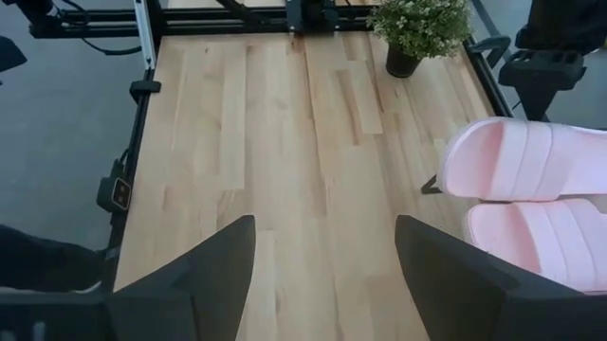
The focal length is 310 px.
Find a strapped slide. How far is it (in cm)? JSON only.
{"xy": [515, 160], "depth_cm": 34.5}
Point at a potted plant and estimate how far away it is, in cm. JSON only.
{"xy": [422, 26], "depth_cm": 52.8}
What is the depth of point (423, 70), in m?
0.70
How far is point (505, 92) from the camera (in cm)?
66.6
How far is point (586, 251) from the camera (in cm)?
31.4
